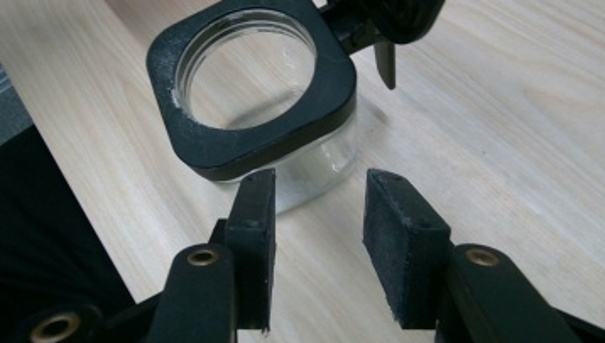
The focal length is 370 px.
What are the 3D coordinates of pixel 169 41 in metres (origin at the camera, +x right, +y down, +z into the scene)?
(-0.056, -0.054, 0.152)

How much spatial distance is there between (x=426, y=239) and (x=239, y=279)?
3.9 cm

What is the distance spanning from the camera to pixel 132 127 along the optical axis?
0.795ft

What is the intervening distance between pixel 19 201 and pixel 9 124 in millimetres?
1052

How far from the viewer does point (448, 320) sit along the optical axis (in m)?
0.071

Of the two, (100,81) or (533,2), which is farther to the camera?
(100,81)

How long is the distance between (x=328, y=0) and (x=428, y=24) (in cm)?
5.3

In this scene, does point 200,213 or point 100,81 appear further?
point 100,81

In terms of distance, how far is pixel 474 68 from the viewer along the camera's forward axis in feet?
0.725

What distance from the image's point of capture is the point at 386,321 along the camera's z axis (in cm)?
17.9

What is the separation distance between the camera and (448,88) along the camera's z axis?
219 mm

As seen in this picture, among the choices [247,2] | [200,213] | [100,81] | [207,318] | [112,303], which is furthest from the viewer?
[112,303]

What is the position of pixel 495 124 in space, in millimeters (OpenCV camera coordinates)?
(107, -26, 207)

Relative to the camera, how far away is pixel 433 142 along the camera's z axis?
0.208m

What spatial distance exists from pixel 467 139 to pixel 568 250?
0.237ft

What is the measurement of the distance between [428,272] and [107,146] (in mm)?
230

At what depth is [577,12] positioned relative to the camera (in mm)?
224

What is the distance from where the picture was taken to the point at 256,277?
77 mm

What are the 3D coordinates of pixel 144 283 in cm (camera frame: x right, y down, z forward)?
(-8.9, 6.3, 20.3)

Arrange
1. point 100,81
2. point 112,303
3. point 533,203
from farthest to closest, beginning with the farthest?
1. point 112,303
2. point 100,81
3. point 533,203

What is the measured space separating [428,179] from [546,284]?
0.072m

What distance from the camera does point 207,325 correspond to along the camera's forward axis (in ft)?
0.181

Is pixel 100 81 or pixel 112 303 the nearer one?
pixel 100 81
